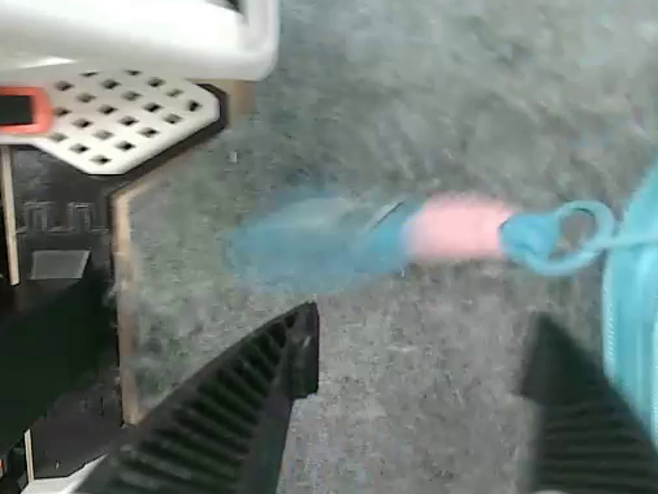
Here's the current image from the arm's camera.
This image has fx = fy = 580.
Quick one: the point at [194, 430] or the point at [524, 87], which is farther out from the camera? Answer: the point at [524, 87]
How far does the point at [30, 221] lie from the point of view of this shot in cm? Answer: 25.6 cm
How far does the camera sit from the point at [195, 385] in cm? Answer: 10.4 cm
